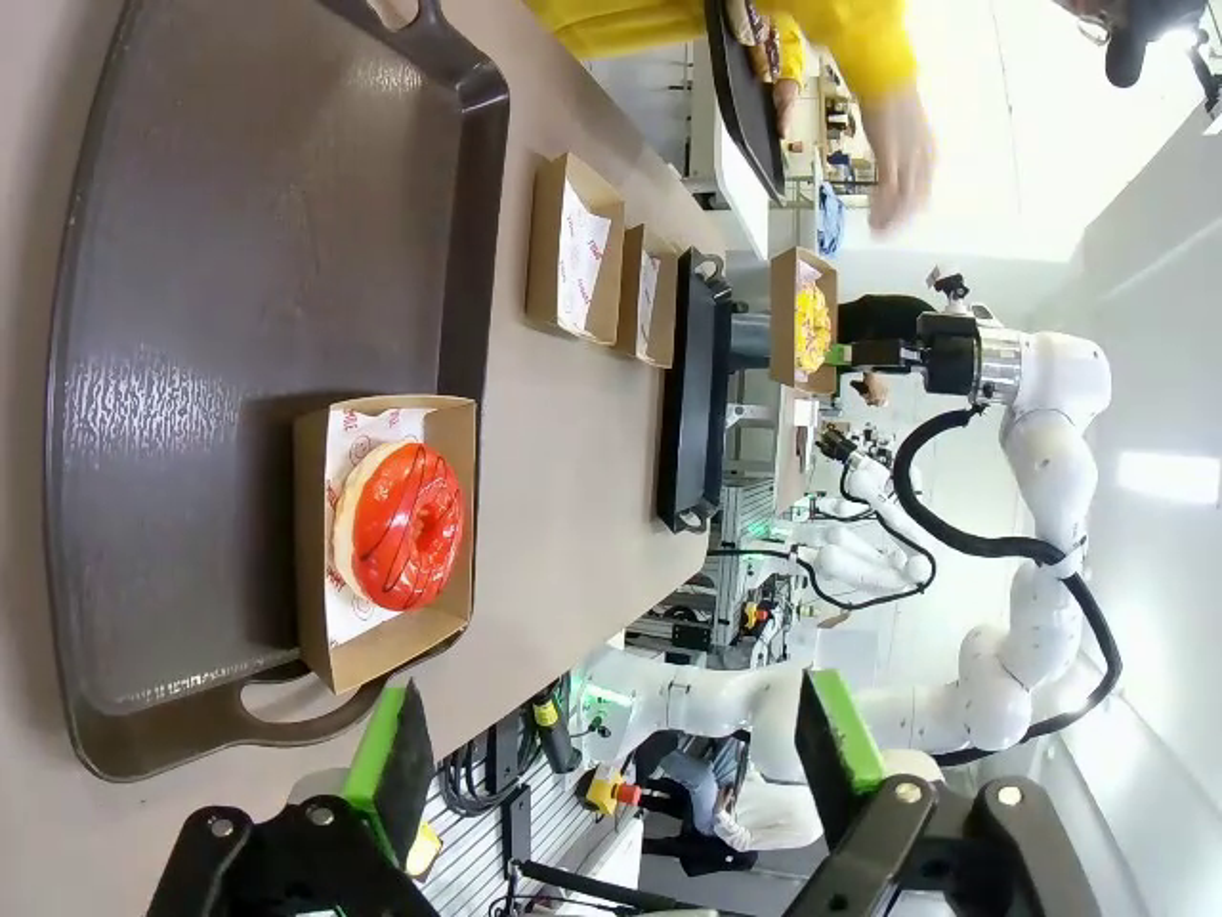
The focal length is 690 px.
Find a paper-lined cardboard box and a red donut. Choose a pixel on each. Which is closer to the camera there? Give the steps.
Paper-lined cardboard box: at (783, 367), depth ≈ 65.2 cm
Red donut: at (401, 514), depth ≈ 34.3 cm
Compare the depths: 34.3 < 65.2
Closer to the camera: red donut
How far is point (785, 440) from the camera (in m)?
2.613
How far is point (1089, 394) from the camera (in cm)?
63.4
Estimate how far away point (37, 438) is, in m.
0.189
